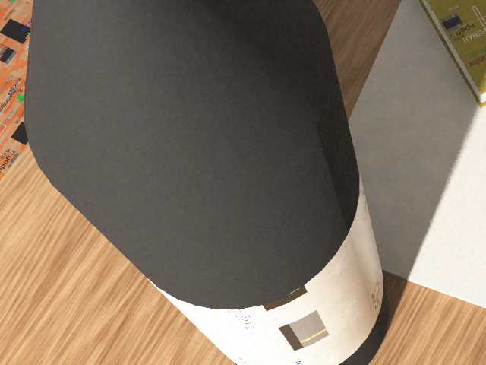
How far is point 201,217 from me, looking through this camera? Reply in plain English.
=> From the viewpoint of this photo, point 201,217 is 21.7 cm away.
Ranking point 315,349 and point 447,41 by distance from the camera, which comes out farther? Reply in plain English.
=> In terms of distance to the camera, between point 315,349 and point 447,41 the larger belongs to point 447,41.
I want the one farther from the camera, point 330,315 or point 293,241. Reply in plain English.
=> Of the pair point 330,315 and point 293,241, the one farther out is point 330,315.
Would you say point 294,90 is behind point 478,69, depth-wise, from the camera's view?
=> no
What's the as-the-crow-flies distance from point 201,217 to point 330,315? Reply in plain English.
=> The distance separating point 201,217 and point 330,315 is roughly 12.5 cm.
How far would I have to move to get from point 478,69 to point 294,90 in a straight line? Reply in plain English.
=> Point 478,69 and point 294,90 sit about 27.3 cm from each other.
